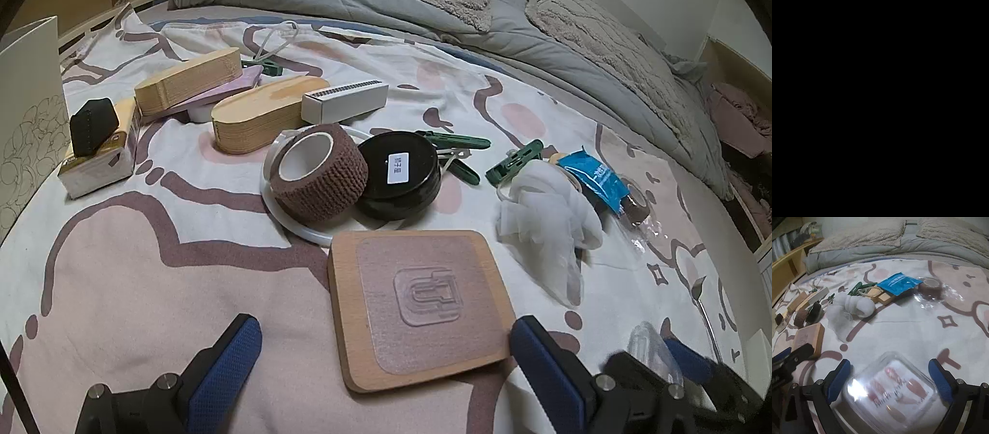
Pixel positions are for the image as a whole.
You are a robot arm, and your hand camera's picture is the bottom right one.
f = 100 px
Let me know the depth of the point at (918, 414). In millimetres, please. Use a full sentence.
From the viewpoint of this photo, the point at (918, 414) is 64 mm away.
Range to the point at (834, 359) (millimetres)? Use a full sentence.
From where the picture was taken, the point at (834, 359) is about 122 mm away.
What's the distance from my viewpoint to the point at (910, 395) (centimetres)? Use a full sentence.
The range from the camera to the point at (910, 395) is 8.0 cm.
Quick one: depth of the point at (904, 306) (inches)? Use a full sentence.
The estimated depth of the point at (904, 306) from the camera is 6.3 in.
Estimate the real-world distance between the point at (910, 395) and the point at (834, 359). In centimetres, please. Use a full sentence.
In the real scene, the point at (910, 395) and the point at (834, 359) are separated by 10.1 cm, point to point.
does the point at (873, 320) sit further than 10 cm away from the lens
yes
